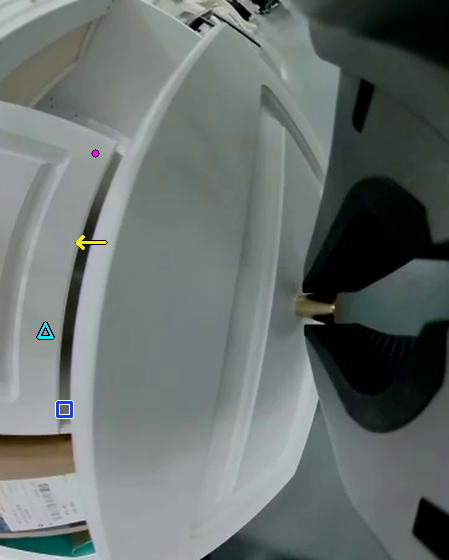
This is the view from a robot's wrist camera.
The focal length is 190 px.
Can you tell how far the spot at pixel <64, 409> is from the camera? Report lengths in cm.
15.6
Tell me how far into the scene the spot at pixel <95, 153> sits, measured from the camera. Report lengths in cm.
19.5
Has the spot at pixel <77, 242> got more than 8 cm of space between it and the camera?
Yes.
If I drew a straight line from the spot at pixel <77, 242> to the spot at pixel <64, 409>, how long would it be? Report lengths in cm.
21.1
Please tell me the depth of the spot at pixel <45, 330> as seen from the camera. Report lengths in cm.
15.1
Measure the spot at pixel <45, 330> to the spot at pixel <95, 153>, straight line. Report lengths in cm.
22.5
